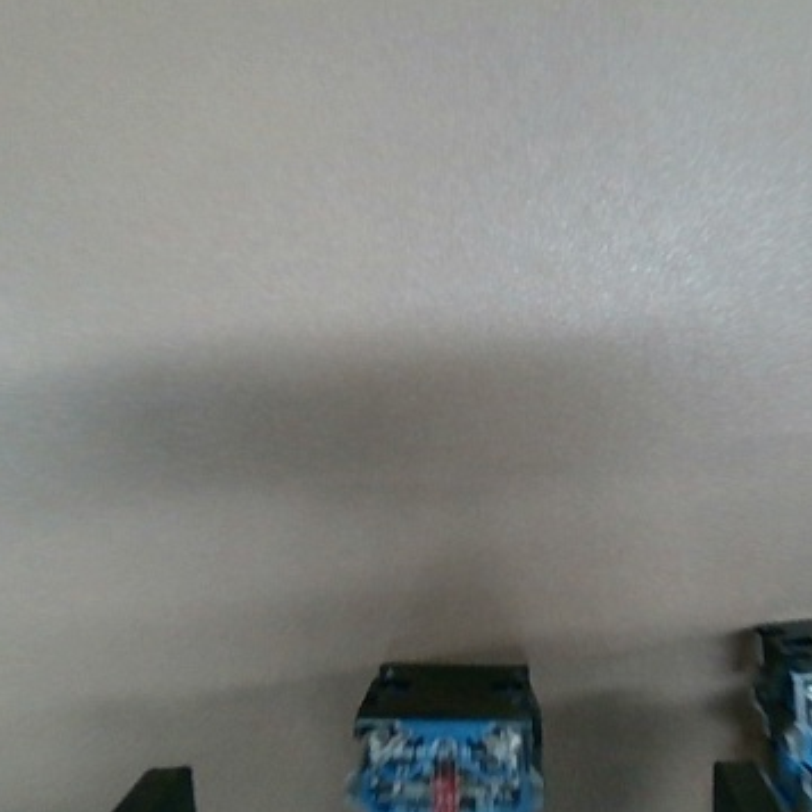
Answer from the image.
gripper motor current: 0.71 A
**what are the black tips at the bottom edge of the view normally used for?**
Gripping and holding objects

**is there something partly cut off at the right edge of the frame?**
Yes, there is.

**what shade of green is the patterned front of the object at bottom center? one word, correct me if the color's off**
Blue

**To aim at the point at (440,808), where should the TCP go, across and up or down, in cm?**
left 0.2; down 0.4

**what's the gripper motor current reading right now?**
0.71 A

